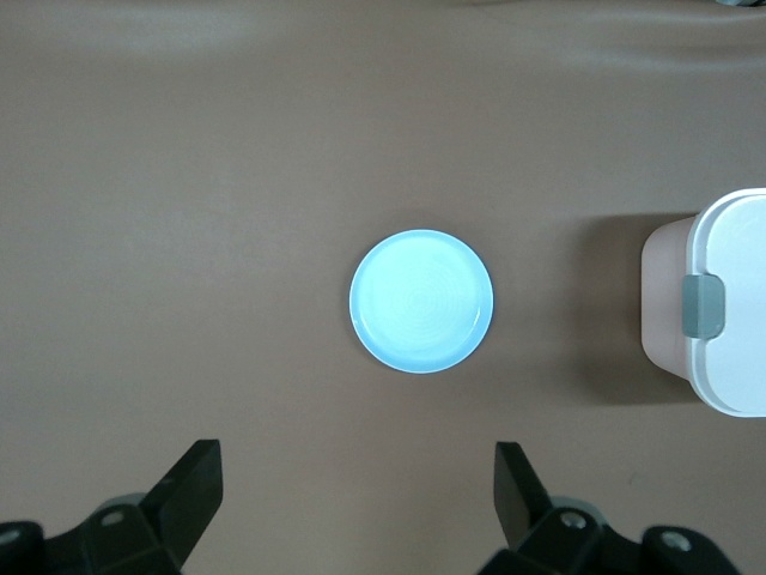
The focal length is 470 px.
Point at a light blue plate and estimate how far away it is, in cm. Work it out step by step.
Location: (421, 300)
Opposite edges: (350, 301), (493, 301)
Size in the image = 493 - 350 = 143 px
True size ≈ 18.7 cm
Distance = focal length * true size / size in the image = 470 * 18.7 / 143 = 61.5 cm
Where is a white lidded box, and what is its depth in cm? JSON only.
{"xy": [730, 359], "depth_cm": 47.4}
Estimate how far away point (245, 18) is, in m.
0.593
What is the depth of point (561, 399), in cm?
63.3
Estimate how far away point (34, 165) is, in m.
0.596
